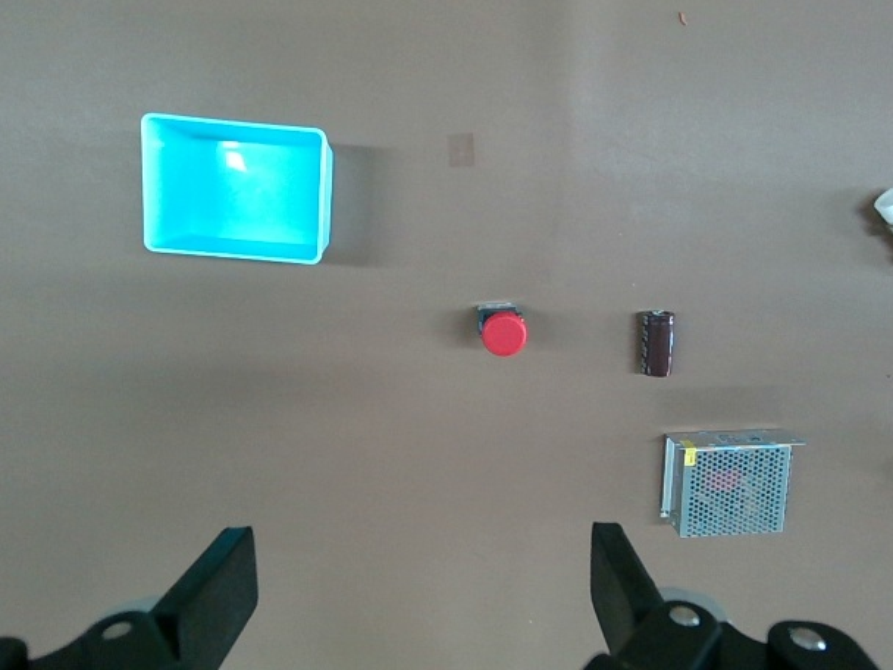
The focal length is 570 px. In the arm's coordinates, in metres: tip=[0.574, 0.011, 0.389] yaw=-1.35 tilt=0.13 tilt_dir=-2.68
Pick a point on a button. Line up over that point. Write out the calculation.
Button: at (501, 332)
Where the gripper would land: (438, 300)
Gap right in the picture ≈ 0.054 m
Gap up in the picture ≈ -0.017 m
Picture right, in the arm's axes = (cos(yaw), sin(yaw)) = (cos(-1.35), sin(-1.35)) = (0.219, -0.976)
Picture up, in the arm's axes = (-sin(yaw), cos(yaw)) = (0.976, 0.219)
Move = gap right * picture right + gap up * picture up = 0.054 * (0.219, -0.976) + (-0.017) * (0.976, 0.219) = (-0.005, -0.056) m
Goal = tip + move = (0.574, 0.011) + (-0.005, -0.056) = (0.569, -0.045) m
Length of the move = sqrt((-0.005)^2 + (-0.056)^2) = 0.056 m
Lined up before the move (within 0.02 m)? 0.056 >= 0.02, so no
